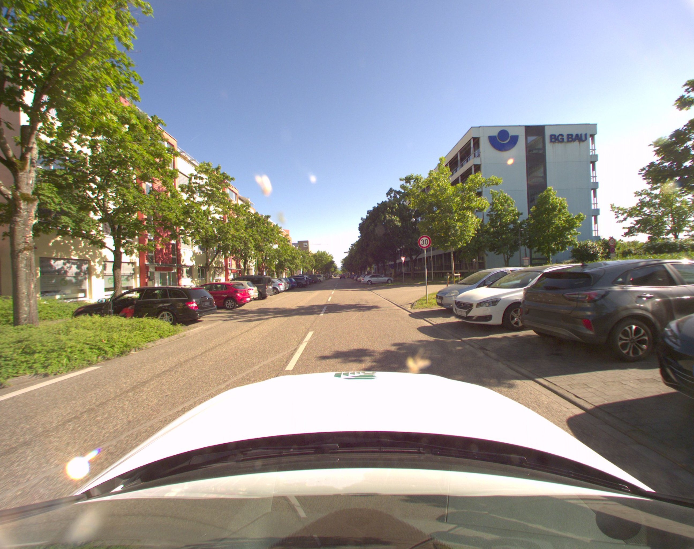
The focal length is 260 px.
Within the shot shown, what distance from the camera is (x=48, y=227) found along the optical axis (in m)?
13.0

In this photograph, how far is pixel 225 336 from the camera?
23.8ft

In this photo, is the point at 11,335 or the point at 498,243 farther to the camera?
the point at 498,243

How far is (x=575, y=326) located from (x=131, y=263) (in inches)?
1102

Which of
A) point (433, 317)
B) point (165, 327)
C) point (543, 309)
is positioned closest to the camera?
point (543, 309)

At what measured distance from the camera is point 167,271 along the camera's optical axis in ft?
82.7

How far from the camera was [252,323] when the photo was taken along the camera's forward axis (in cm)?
937

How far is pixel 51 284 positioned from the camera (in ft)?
51.6

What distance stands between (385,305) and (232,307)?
8.17 meters

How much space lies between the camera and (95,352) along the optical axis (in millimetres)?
5663

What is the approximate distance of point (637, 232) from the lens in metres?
18.5

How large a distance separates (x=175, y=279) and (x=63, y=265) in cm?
1036

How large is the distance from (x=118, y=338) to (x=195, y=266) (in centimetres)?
2771

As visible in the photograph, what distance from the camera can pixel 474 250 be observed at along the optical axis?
1082 inches

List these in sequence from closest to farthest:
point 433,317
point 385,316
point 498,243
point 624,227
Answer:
point 433,317 < point 385,316 < point 624,227 < point 498,243

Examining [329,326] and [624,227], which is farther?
[624,227]

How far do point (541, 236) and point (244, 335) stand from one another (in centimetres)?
3214

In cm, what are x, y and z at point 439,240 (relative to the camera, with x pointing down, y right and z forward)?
(-167, 457, 1350)

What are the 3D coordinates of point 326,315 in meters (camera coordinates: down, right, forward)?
(1.64, -0.99, 10.11)

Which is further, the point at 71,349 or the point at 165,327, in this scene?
the point at 165,327

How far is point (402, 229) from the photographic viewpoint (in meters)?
31.5

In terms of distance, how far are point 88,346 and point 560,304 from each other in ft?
30.7

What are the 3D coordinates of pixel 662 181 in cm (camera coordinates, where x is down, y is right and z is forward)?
(-235, 808, 676)
